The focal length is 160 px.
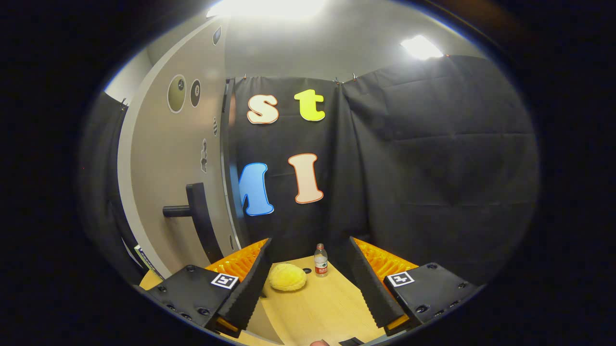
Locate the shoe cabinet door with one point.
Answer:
[178, 158]

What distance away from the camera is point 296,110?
0.788 meters

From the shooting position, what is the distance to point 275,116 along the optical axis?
2.498ft

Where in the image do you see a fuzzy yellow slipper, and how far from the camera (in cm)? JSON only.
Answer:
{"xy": [287, 277], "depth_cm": 49.9}

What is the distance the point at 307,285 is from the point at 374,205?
0.558 metres

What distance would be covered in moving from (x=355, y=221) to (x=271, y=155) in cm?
60.4

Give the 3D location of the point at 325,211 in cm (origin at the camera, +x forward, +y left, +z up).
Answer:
(85.5, -7.2, -20.3)

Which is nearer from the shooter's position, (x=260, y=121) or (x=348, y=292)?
(x=348, y=292)

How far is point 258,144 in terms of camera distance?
0.742m

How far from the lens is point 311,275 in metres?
0.587

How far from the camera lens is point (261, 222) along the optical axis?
75.8 centimetres

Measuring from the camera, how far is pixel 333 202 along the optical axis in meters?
0.843

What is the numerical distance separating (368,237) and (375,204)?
0.245 m

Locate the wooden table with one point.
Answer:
[322, 307]

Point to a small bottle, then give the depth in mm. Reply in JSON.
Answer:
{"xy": [321, 260], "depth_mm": 561}

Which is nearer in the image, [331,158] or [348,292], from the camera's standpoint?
[348,292]

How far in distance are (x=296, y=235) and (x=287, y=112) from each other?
2.534 feet

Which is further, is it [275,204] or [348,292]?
[275,204]

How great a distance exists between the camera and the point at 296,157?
0.799 m

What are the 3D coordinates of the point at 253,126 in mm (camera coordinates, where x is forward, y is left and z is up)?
(728, 298, 310)

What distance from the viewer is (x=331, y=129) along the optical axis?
846mm
